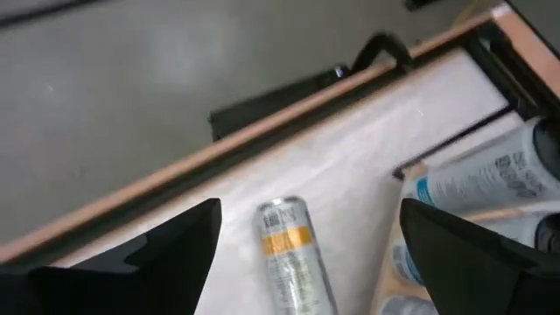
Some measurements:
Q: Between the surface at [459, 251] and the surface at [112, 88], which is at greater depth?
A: surface at [112, 88]
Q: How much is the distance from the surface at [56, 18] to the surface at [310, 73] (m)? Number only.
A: 1.188
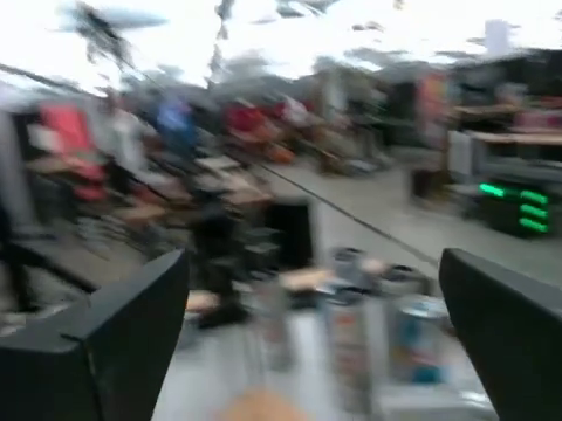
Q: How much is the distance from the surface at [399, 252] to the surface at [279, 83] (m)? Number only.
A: 2.642
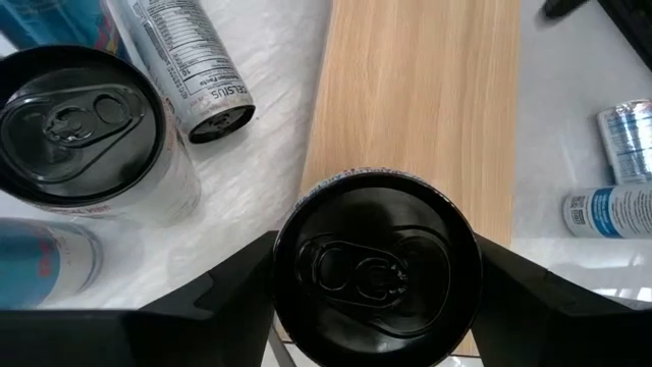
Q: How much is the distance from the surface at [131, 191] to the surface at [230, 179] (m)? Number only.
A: 0.157
